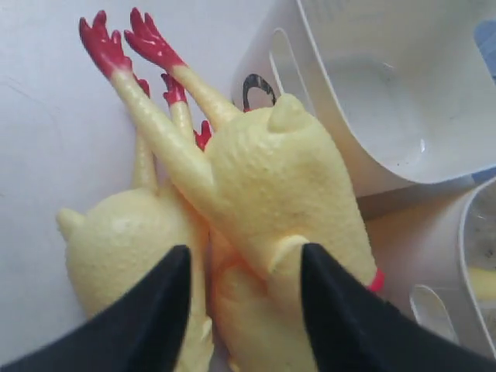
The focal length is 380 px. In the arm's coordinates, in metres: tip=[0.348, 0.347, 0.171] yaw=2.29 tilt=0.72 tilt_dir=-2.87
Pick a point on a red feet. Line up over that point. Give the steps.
Red feet: at (104, 49)
Spot straight below the gripper: (153, 275)
Gap right in the picture ≈ -0.051 m
Gap up in the picture ≈ 0.122 m
Picture right, in the arm's axes = (cos(yaw), sin(yaw)) = (cos(2.29), sin(2.29)) = (-0.659, 0.752)
Picture up, in the arm's axes = (-sin(yaw), cos(yaw)) = (-0.752, -0.659)
Move = gap right · picture right + gap up · picture up = -0.051 · (-0.659, 0.752) + 0.122 · (-0.752, -0.659) = (-0.058, -0.119) m
Target = tip + move = (0.348, 0.347) + (-0.058, -0.119) = (0.290, 0.228) m
Distance to move = √((-0.058)² + (-0.119)²) = 0.132 m
Lined up before moving (within 0.02 m)? 0.132 ≥ 0.02, so no
